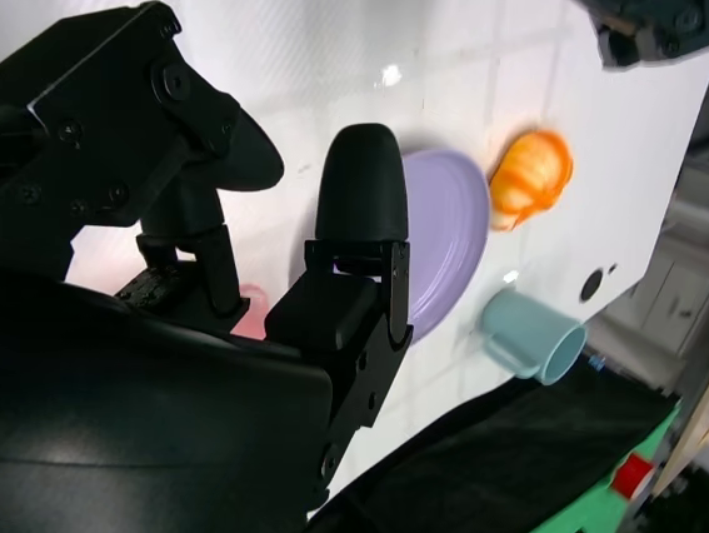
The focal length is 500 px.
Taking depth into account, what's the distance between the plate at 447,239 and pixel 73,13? around 33.5 cm
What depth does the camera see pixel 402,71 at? around 35.7 cm
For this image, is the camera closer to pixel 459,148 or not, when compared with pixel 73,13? nope
